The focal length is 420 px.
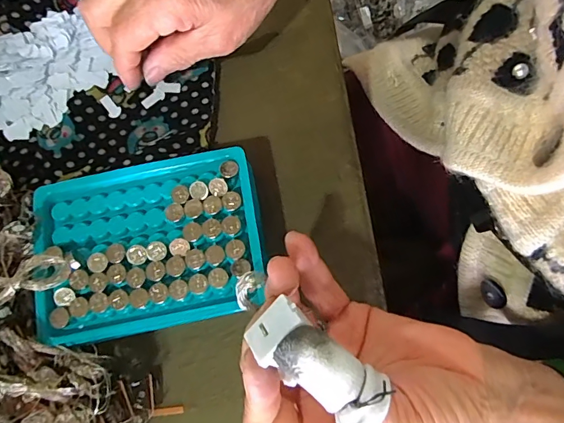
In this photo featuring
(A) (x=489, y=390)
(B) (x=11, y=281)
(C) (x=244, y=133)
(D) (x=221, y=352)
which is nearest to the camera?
(A) (x=489, y=390)

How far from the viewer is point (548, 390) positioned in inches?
8.01

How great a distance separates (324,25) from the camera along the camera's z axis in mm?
308

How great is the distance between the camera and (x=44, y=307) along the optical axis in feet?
0.81

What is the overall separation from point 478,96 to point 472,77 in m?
0.01

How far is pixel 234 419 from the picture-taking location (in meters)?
0.25

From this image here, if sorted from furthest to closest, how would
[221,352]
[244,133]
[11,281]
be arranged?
[244,133]
[221,352]
[11,281]

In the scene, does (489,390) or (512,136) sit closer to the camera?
(489,390)

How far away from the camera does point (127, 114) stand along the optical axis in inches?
11.97

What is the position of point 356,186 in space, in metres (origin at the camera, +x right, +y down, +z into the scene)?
(0.050, -0.017, 0.277)

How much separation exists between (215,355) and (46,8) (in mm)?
286

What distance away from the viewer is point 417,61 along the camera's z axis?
372mm

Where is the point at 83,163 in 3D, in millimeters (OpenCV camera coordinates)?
(-137, -33, 300)

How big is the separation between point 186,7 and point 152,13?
18mm

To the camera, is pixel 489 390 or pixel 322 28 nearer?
pixel 489 390

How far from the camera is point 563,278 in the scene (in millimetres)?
205

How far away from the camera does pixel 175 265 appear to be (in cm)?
24.4

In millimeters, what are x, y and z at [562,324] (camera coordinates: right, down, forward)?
(174, 70, 248)

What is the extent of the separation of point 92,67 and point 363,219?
224mm

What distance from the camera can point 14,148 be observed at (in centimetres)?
30.7

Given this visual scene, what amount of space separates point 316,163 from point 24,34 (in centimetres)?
23.3

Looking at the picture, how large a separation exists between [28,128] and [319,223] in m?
0.22

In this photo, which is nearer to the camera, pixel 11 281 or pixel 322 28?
pixel 11 281
